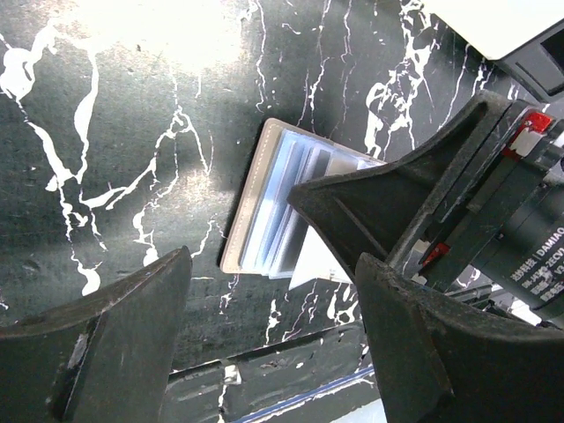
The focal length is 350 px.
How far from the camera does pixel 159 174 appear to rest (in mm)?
190

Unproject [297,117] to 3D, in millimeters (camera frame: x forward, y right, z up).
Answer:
(226, 14, 63)

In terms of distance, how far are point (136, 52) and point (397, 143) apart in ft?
0.679

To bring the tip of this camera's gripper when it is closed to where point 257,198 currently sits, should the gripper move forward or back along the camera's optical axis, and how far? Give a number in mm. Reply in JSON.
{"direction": "forward", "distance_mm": 74}

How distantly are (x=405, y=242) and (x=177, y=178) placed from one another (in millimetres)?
126

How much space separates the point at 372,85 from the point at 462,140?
0.130 m

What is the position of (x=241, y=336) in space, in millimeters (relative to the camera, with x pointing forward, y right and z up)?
(263, -26, -93)

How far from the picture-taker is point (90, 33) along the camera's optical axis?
15.3 cm

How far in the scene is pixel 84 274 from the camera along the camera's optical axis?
0.186 m

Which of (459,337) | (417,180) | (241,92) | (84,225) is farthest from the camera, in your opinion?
(241,92)

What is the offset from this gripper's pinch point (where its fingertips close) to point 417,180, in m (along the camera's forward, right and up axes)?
(0.003, 0.064, 0.034)

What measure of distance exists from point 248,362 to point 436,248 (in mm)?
186

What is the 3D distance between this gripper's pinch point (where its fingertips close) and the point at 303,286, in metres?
0.141

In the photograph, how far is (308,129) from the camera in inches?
9.19

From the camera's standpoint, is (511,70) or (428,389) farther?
(511,70)

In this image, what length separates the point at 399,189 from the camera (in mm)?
162

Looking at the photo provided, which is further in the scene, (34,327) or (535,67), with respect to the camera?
(535,67)

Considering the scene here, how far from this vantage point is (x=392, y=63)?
25.4cm

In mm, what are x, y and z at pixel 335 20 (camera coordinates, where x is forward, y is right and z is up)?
(217, 38, 122)

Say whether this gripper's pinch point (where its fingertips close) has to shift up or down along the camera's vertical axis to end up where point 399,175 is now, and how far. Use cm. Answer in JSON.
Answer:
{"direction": "up", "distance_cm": 3.7}

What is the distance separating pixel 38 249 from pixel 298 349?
0.222 m

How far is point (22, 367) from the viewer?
0.052m

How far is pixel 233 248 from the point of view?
8.94 inches

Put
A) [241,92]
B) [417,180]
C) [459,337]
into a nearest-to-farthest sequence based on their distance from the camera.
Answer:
[459,337]
[417,180]
[241,92]

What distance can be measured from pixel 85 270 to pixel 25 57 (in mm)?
106

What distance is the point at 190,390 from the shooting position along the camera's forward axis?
25.8 cm
